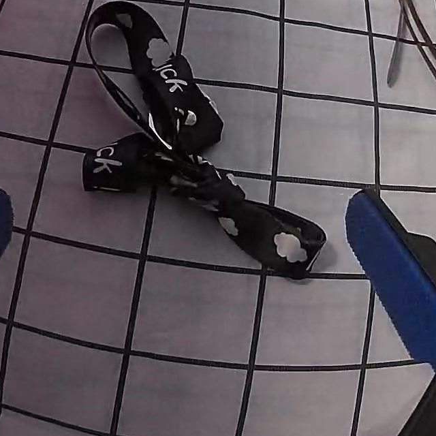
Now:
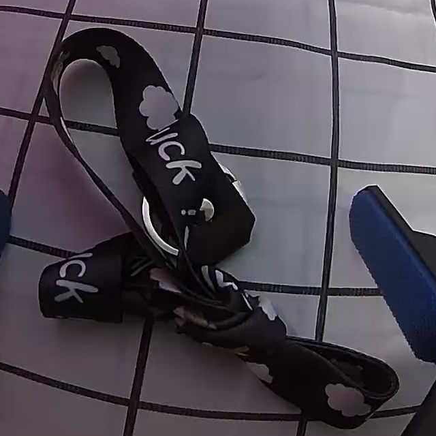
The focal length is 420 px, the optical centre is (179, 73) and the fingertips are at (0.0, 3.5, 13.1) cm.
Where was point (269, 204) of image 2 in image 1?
[232, 115]
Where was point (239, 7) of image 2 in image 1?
out of view
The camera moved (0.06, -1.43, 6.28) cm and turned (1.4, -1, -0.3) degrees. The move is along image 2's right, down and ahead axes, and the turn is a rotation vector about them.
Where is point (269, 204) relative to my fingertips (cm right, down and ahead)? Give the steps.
In image 1: (232, 115)
Lens distortion: too large to triangulate
Estimated depth ≈ 11.5 cm
Right of the camera ≈ 2.6 cm
Down from the camera ≈ 3.8 cm
From the fingertips = (right, down, depth) − fingertips = (2.6, 3.8, 11.5) − (0.0, 3.5, 13.1) = (2.6, 0.3, -1.6) cm
If I closed now, would that point be between the fingertips? maybe
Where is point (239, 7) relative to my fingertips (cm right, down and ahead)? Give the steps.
In image 1: out of view, so can't triangulate
Estimated depth ≈ 14.8 cm
Right of the camera = (x − centre x) × depth ÷ focal length = (239 − 179) × 14.8 ÷ 420 = 2.1 cm
Down from the camera = (y − centre y) × depth ÷ focal length = (7 − 73) × 14.8 ÷ 420 = -2.3 cm
From the fingertips = (right, down, depth) − fingertips = (2.1, -2.3, 14.8) − (0.0, 3.5, 13.1) = (2.1, -5.8, 1.7) cm
If I closed now, would that point be between the fingertips? no
